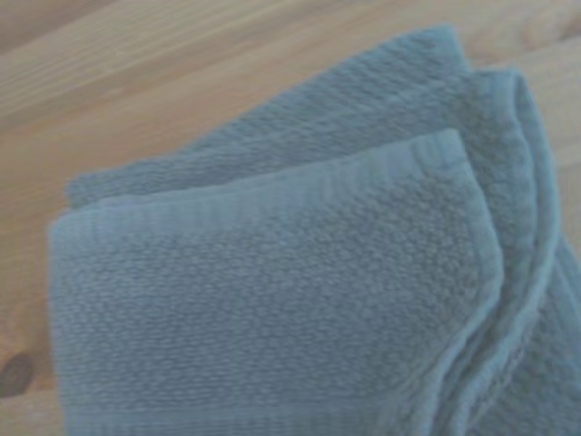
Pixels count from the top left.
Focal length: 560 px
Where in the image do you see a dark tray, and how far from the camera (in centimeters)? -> No dark tray in view, so I can't say.
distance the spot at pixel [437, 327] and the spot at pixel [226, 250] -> Approximately 8.5 cm.
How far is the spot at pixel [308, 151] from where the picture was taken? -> About 23.6 cm.
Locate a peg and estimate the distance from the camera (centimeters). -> I don't see the peg anywhere in the frame.
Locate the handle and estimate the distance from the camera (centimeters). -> I can't find the handle in this picture.
